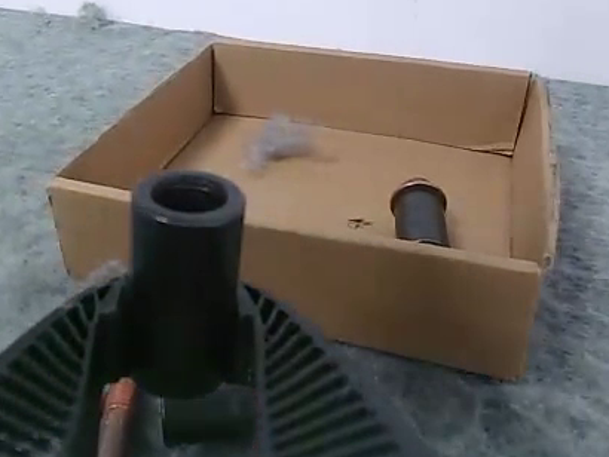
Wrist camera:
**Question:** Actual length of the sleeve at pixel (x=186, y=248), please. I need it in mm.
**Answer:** I'd put the sleeve at pixel (x=186, y=248) at 38 mm.

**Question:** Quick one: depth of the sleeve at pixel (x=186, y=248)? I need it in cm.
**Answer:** I'd say 10.2 cm.

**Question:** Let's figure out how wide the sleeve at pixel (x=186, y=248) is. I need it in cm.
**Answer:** Something like 1.9 cm.

